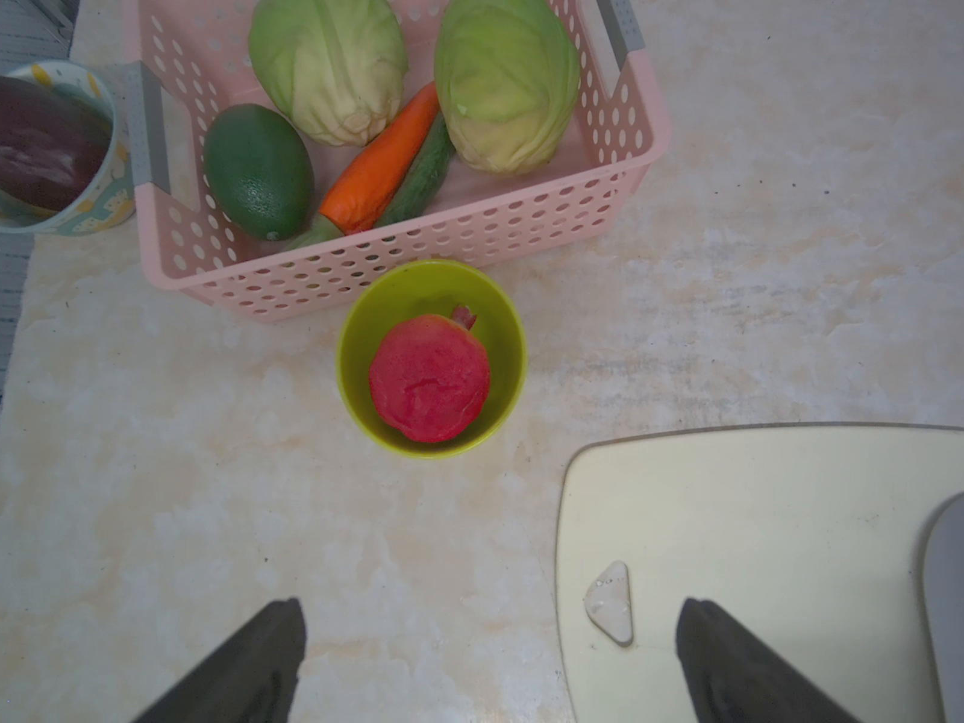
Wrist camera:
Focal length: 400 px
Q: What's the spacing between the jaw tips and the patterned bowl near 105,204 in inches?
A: 13.9 inches
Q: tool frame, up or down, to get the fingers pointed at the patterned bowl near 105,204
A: up
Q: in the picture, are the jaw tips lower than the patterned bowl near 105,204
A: yes
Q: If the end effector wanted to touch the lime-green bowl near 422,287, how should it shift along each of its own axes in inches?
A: 1.3 inches to the left, 0.8 inches up, 7.4 inches forward
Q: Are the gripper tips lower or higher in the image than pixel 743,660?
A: higher
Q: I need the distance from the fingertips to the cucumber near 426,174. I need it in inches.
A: 10.4 inches
